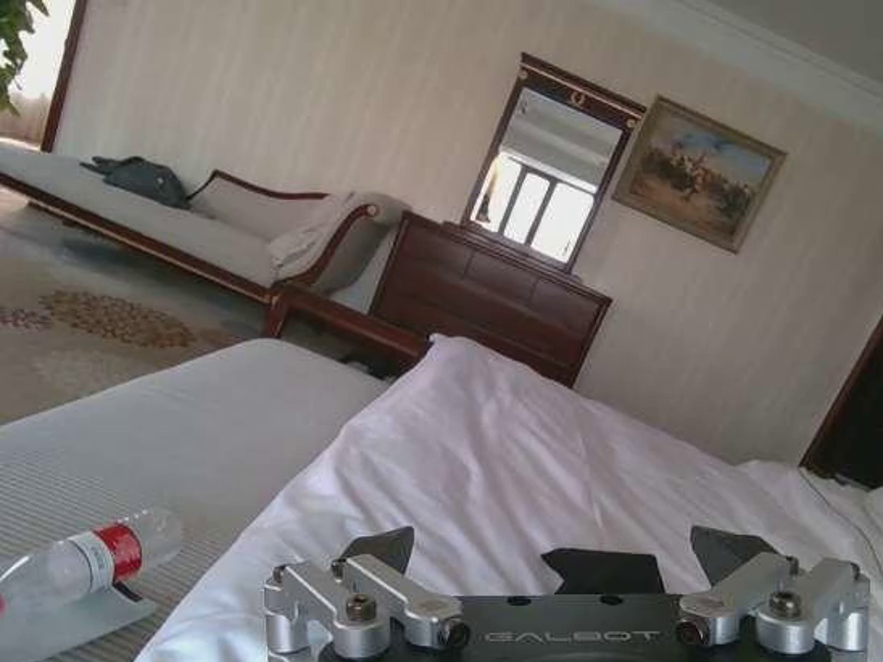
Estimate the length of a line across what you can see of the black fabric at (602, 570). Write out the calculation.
True span ≈ 12.1 cm
Opposite edges: (555, 570), (658, 570)
Apparent span = 658 − 555 = 103 px
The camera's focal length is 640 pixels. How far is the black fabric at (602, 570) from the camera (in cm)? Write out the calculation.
Distance from the camera = focal length × true span ÷ apparent span = 640 × 12.1 ÷ 103 = 75.2 cm
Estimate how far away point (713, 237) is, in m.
3.633
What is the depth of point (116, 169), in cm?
332.0
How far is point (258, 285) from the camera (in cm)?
302.5
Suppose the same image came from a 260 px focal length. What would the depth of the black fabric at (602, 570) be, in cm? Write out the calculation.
Distance from the camera = focal length × true span ÷ apparent span = 260 × 12.1 ÷ 103 = 30.5 cm
